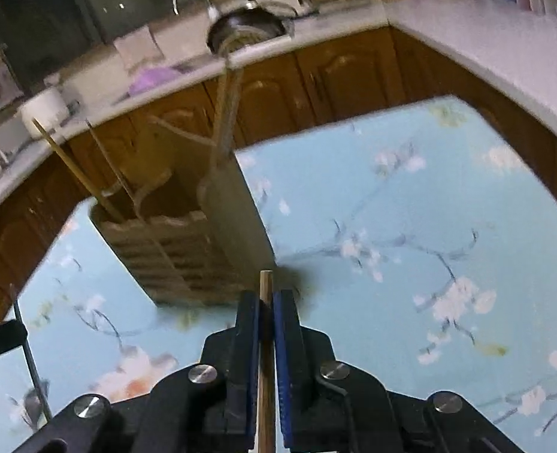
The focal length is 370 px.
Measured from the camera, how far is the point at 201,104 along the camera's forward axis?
1.31 m

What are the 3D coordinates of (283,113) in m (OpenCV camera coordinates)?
(0.021, -0.417, 1.325)

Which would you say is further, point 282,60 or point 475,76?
point 282,60

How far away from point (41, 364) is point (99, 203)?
23.1cm

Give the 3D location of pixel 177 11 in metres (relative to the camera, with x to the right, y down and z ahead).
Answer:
(-0.493, -1.058, 1.555)

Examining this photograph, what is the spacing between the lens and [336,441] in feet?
0.20

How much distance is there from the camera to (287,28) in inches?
51.08

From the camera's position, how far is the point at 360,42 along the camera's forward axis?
1144 millimetres

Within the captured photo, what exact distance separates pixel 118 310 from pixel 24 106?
1.67 meters

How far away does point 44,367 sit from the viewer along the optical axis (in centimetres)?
36.3

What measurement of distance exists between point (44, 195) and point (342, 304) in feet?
4.52

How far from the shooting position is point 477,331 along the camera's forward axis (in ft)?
0.81

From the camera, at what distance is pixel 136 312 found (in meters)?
0.40

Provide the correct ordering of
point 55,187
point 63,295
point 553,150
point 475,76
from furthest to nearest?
1. point 55,187
2. point 475,76
3. point 63,295
4. point 553,150

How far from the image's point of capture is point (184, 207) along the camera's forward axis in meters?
0.35

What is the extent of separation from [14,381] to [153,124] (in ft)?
1.22

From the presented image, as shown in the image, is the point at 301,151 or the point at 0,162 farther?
the point at 0,162

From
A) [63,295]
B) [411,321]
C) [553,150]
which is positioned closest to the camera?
[411,321]

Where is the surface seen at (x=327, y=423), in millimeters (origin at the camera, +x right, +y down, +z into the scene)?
(10, 39, 65)

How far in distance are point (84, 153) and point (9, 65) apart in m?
1.18

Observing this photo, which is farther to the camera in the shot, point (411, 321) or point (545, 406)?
point (411, 321)

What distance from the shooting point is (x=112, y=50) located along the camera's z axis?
168.5cm

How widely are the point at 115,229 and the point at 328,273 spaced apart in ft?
0.69
